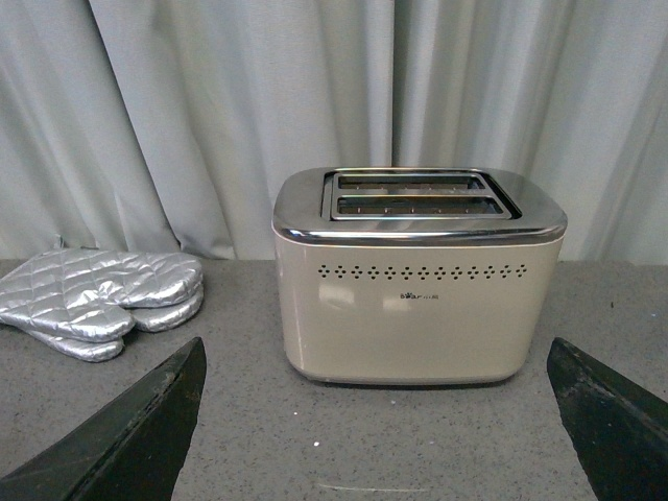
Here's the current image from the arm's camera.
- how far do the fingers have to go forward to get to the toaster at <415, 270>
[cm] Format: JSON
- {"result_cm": 20.9}
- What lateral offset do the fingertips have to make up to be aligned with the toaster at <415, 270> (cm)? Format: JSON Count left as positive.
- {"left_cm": -5.7}
